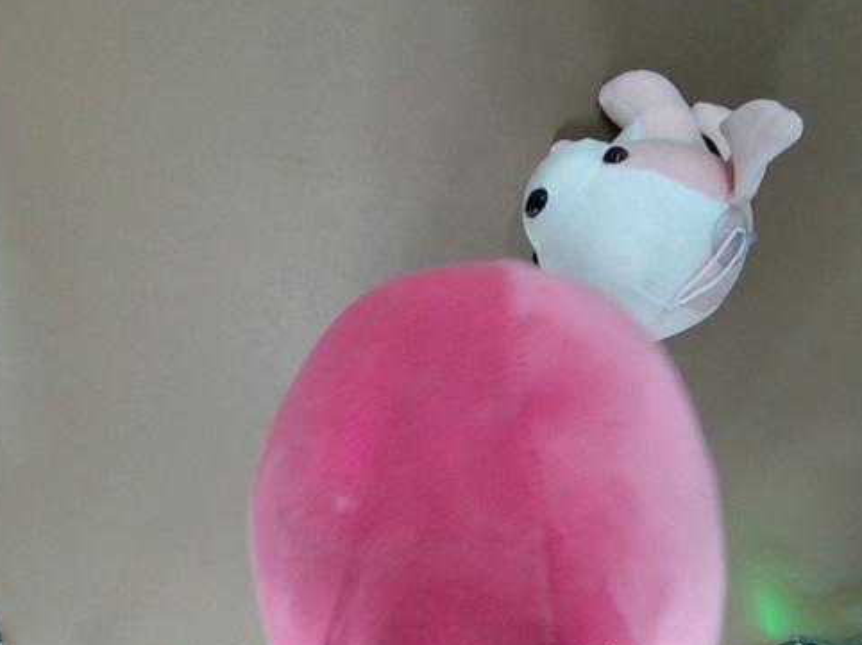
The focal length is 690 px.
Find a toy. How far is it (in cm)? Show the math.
Pixel: (641, 215)
Opposite edges: (585, 140), (751, 241)
Span in the image = sqrt((751 - 585)^2 + (241 - 140)^2) = 194 px
Actual span: about 9.3 cm
Depth = focal length * actual span / span in the image = 690 * 9.3 / 194 = 33.1 cm
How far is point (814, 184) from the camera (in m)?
0.449
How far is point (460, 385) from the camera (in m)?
0.189
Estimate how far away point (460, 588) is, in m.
0.162
